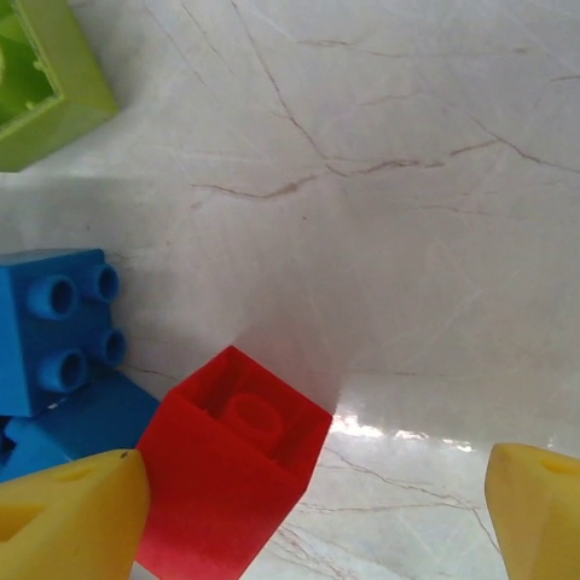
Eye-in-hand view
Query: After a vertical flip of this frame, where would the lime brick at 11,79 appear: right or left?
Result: Left.
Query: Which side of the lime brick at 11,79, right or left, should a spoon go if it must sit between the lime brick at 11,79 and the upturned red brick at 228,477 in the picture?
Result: Right.
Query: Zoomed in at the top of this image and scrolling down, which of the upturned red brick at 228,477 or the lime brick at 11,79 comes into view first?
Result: The lime brick.
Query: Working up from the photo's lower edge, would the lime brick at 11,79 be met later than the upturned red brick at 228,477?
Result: Yes.
